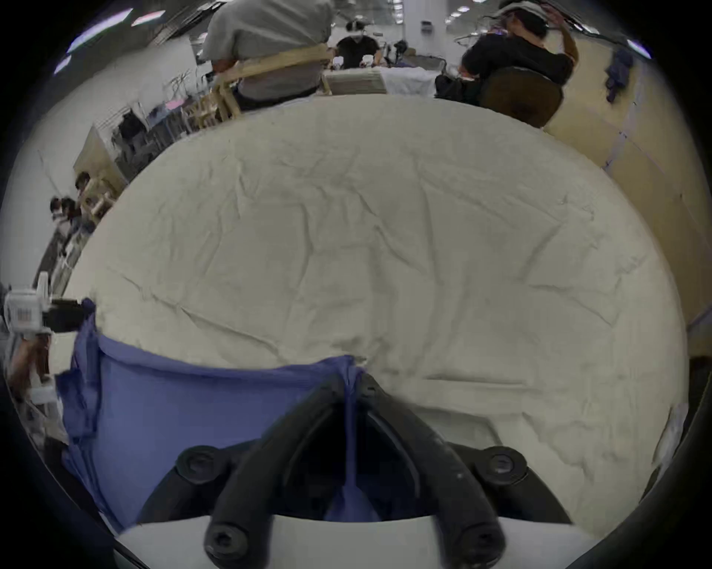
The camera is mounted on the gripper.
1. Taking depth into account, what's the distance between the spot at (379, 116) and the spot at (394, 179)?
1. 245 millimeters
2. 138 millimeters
1
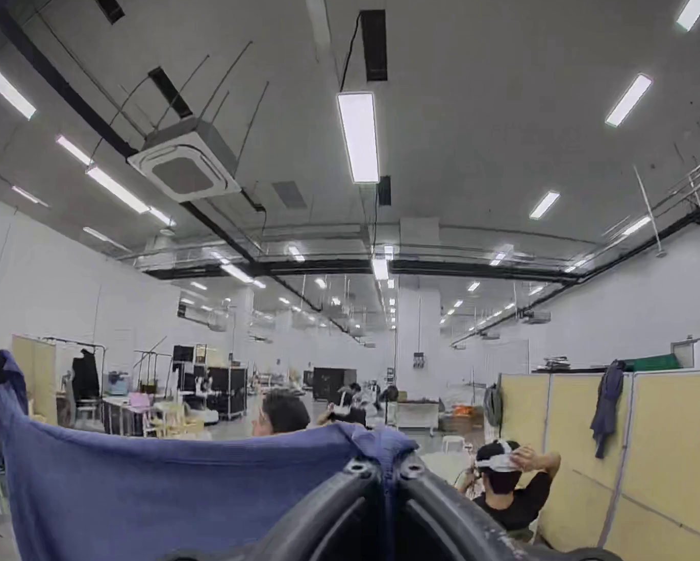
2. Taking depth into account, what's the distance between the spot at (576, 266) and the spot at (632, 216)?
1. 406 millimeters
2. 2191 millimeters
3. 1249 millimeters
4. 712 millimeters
2
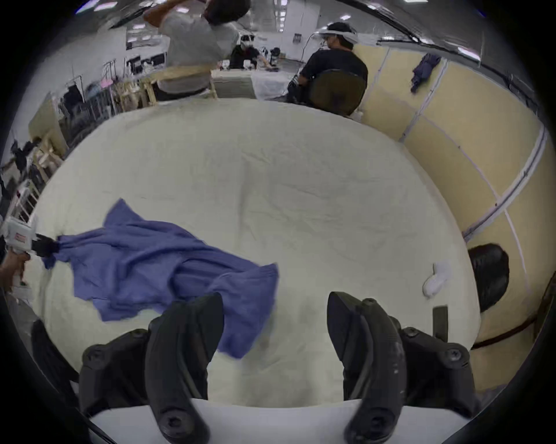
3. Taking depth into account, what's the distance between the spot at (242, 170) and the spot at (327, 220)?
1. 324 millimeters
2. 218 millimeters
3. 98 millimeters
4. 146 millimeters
2
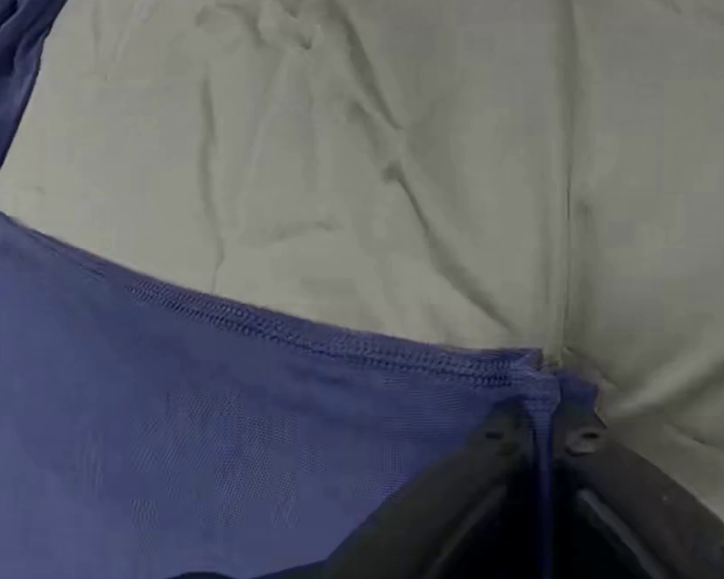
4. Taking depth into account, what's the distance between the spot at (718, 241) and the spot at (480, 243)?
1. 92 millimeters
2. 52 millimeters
2
